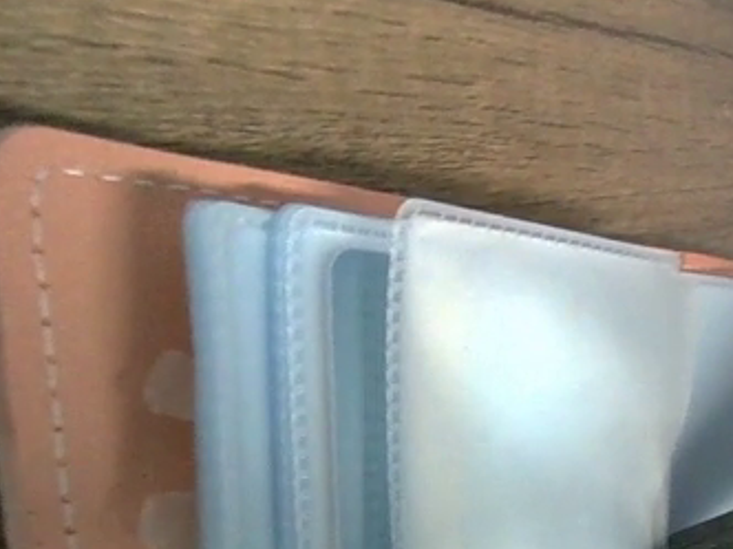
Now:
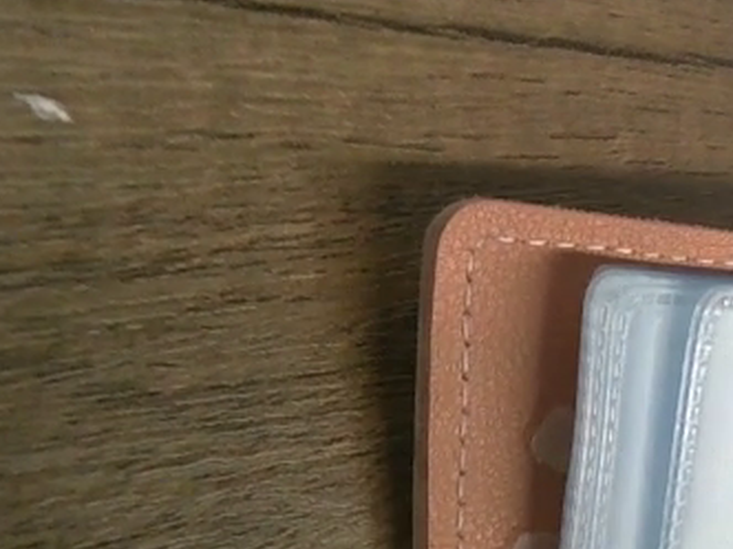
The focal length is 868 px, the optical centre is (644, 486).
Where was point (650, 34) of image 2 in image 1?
out of view
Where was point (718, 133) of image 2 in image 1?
[574, 89]
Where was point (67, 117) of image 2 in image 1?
out of view
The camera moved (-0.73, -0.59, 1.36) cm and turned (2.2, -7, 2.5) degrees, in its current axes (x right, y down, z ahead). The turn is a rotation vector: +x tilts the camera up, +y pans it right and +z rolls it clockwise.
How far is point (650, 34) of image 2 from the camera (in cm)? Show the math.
Same point in image 1: out of view, so can't triangulate
Depth ≈ 11.0 cm
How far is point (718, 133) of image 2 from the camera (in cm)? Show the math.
Same point in image 1: (574, 89)
Lens distortion: small
Corrected for the turn = (574, 89) rotated by (-2.2, 7, -2.5) degrees = (664, 131)
Disparity in x = 664 − 718 = -54 px
Pixels from centre = 664 − 644 = 20 px
Depth = (focal length × move right − pixels from centre × move ahead) ÷ disparity = (868 × (-0.73) − 20 × 1.36) ÷ (-54) = (-633.64 − 27.2) ÷ (-54) = -660.84 ÷ (-54) = 12.2 cm
